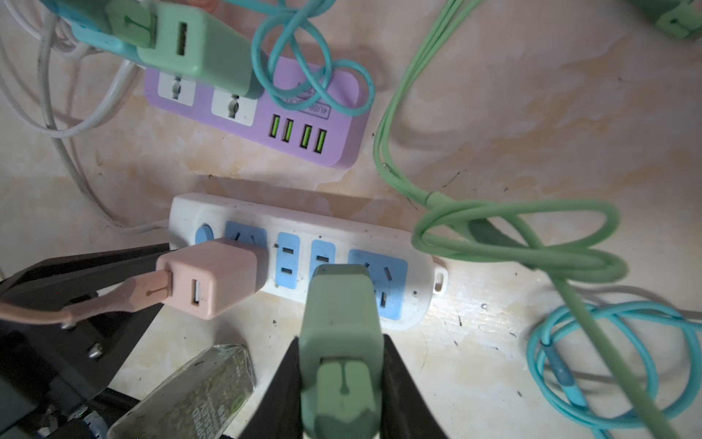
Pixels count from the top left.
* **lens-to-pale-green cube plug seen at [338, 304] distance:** 8.3 cm
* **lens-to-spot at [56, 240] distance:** 28.7 cm
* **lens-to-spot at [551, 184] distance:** 13.4 cm
